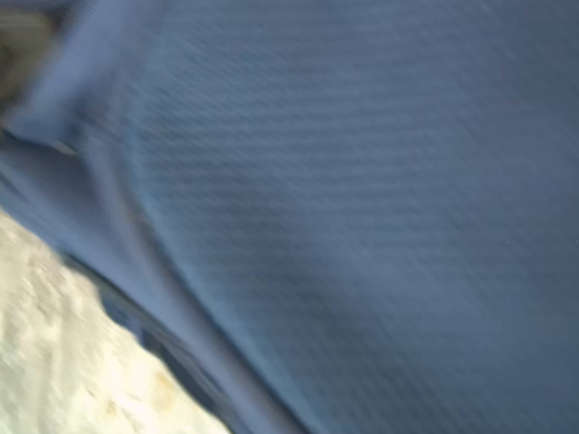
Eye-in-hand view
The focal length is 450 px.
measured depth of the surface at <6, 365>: 269 millimetres.
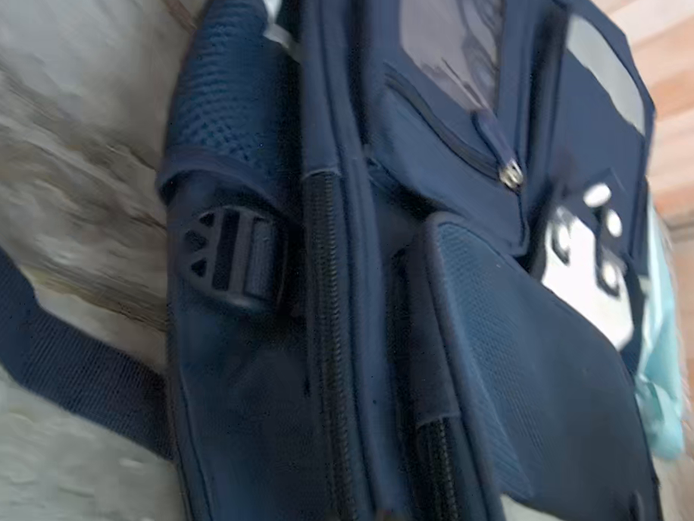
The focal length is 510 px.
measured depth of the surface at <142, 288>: 200 millimetres.
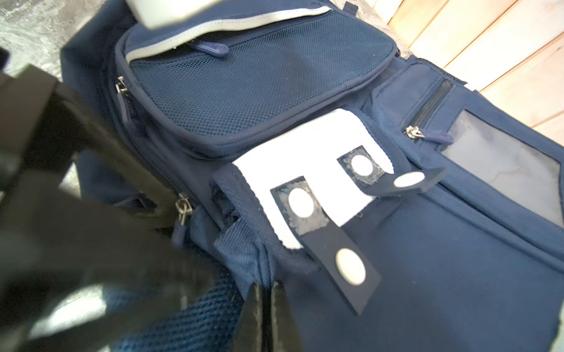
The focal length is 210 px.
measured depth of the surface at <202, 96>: 125 millimetres.
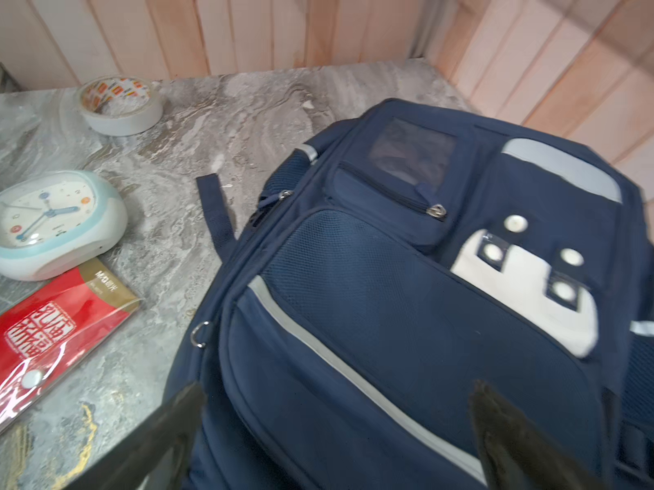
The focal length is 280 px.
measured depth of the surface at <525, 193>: 257 millimetres.
